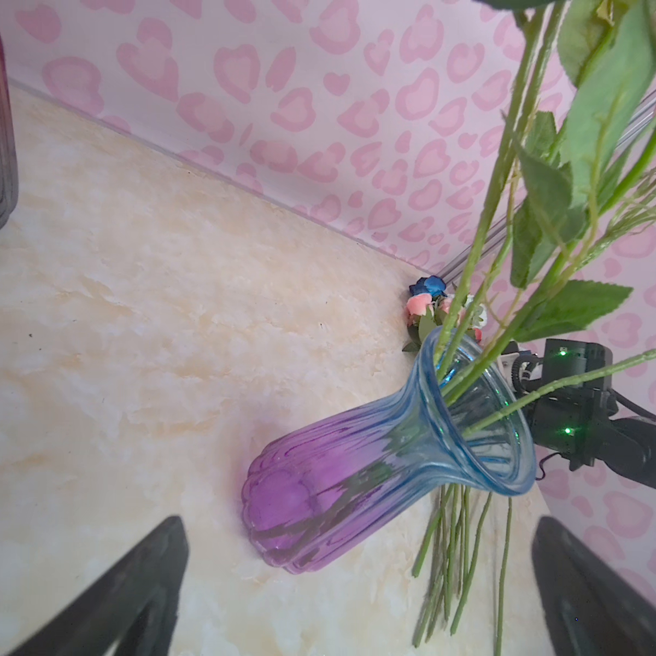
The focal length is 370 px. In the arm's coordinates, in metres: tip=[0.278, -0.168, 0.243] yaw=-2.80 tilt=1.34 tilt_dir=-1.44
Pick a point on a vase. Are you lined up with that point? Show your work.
Vase: pixel (346, 472)
Where the gripper would land if lowered vertically: (94, 649)
Offset right in the image ≈ 0.088 m
Offset up in the image ≈ 0.082 m
Image right, in the arm's axes = (cos(yaw), sin(yaw)) = (cos(-2.80), sin(-2.80)) = (-0.942, -0.335)
Image up, in the arm's axes = (-sin(yaw), cos(yaw)) = (0.335, -0.942)
Move = offset right × image right + offset up × image up = 0.088 × (-0.942, -0.335) + 0.082 × (0.335, -0.942) = (-0.055, -0.107) m
Goal = tip + move = (0.278, -0.168) + (-0.055, -0.107) = (0.223, -0.275) m
Length of the move = √((-0.055)² + (-0.107)²) = 0.120 m
Lined up (within 0.02 m)? 0.120 ≥ 0.02, so no
